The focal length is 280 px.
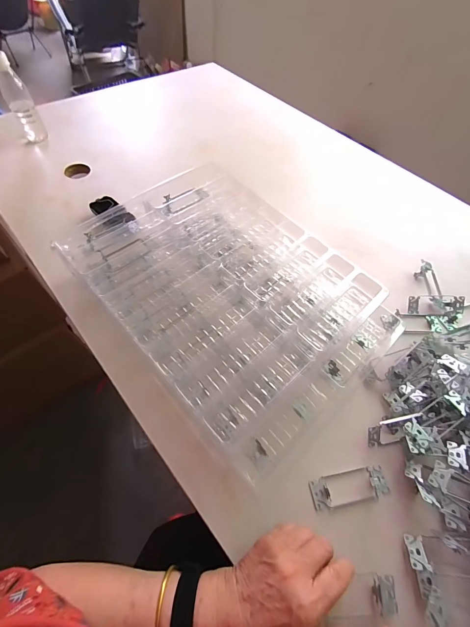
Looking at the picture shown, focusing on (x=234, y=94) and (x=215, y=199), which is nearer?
(x=215, y=199)

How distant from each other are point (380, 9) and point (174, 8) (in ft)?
4.82

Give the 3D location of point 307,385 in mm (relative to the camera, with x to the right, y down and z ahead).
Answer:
(105, 104, 406)

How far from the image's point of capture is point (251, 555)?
0.30m

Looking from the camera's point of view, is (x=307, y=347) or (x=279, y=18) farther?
(x=279, y=18)

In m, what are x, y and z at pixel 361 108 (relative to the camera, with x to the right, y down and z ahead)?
(0.630, -1.024, 1.407)

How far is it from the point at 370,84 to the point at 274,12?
0.62 metres

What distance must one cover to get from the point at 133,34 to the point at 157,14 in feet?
0.69

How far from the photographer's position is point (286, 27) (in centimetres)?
140.1

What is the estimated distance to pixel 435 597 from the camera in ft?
0.99

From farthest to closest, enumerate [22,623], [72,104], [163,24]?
[163,24] → [72,104] → [22,623]

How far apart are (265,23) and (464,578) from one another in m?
2.16

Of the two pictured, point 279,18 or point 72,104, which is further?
point 279,18

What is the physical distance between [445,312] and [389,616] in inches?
18.13

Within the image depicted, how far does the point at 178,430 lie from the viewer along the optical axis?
38.9 centimetres

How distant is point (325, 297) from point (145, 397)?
0.31 m

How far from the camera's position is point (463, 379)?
458 millimetres

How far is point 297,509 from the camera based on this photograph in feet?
1.17

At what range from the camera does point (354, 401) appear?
0.42 m

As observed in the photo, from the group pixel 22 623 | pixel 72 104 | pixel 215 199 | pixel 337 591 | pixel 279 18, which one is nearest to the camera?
pixel 22 623

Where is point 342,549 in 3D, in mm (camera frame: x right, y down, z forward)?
(128, 280, 335)

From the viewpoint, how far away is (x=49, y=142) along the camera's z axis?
2.440 ft

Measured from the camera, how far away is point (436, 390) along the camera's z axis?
0.41 m
